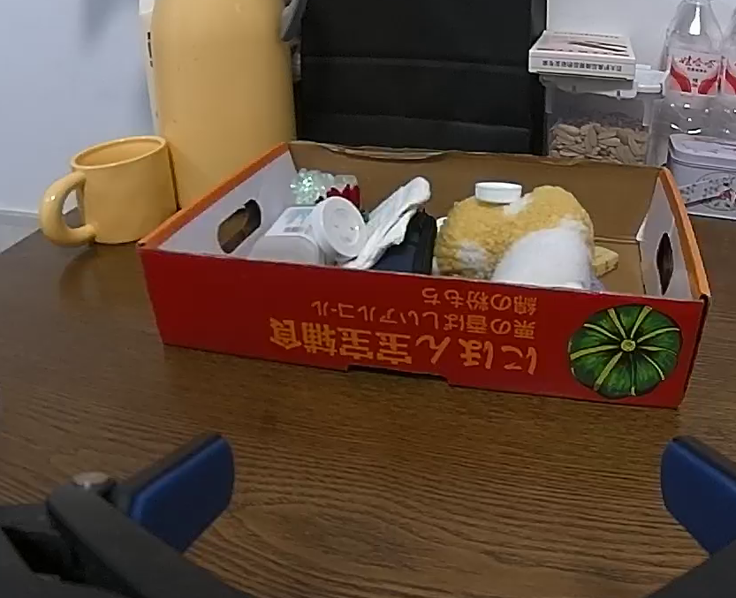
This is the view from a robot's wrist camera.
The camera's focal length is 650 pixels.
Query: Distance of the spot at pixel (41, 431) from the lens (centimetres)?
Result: 35.0 centimetres
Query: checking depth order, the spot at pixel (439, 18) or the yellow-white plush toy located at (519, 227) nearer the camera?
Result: the yellow-white plush toy located at (519, 227)
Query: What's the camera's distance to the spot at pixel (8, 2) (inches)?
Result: 37.4 inches
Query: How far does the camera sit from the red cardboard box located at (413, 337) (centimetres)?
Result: 36.0 centimetres
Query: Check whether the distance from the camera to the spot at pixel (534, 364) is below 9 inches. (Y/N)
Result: N
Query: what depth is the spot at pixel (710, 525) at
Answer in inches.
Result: 3.9 inches
